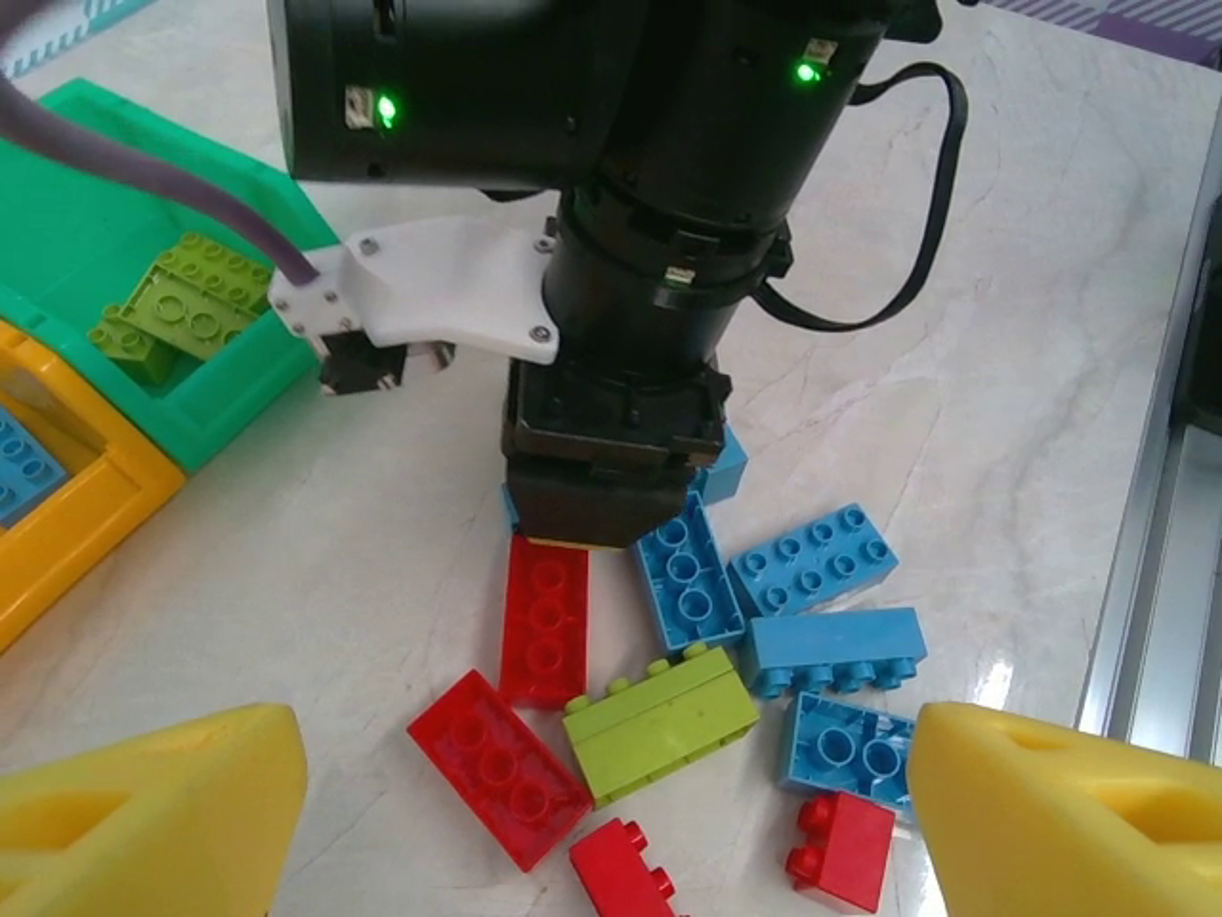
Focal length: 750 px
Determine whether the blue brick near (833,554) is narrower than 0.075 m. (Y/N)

Y

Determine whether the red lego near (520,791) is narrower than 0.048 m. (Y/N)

Y

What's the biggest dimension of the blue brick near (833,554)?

Approximately 0.063 m

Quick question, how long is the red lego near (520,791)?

Approximately 0.064 m

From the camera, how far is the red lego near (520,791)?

Approximately 0.256 m

